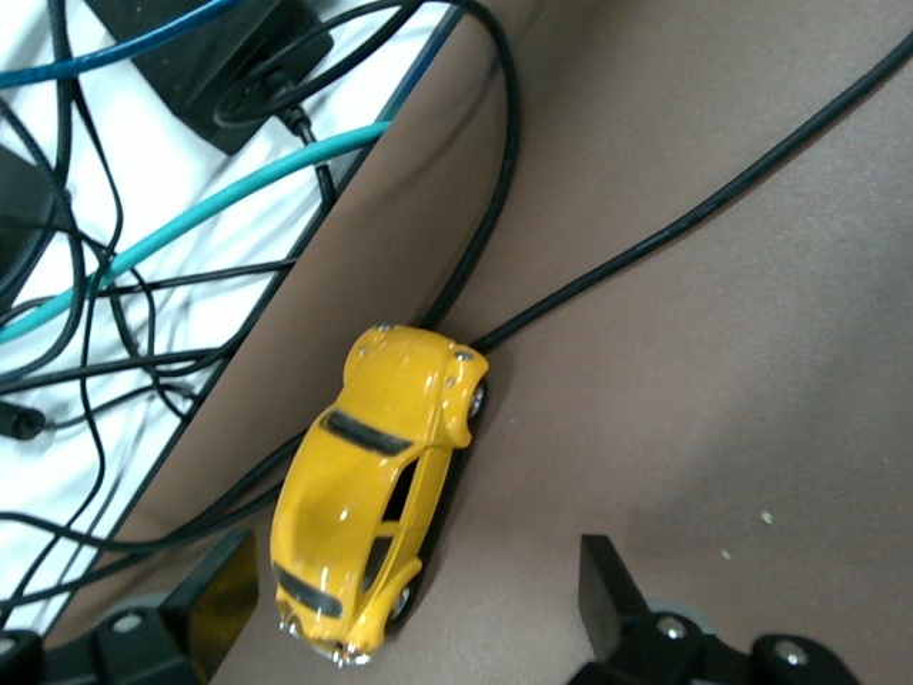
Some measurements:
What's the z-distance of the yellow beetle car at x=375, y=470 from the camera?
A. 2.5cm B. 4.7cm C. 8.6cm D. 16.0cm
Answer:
D. 16.0cm
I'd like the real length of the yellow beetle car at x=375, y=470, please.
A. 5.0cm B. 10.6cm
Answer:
B. 10.6cm
